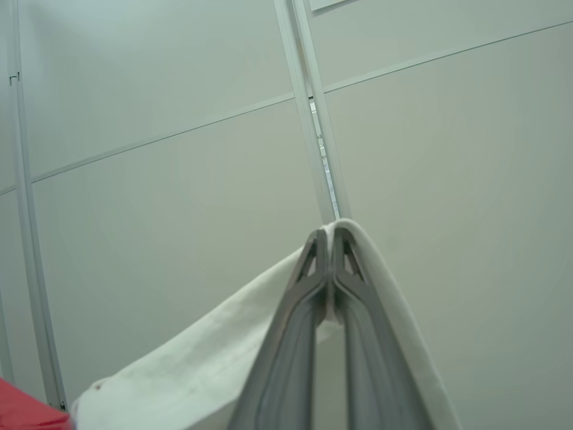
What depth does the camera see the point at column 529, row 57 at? 50.2 cm
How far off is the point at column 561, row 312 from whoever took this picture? 47.0 cm
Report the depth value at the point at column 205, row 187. 70.3 cm
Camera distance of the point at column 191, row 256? 70.0 cm
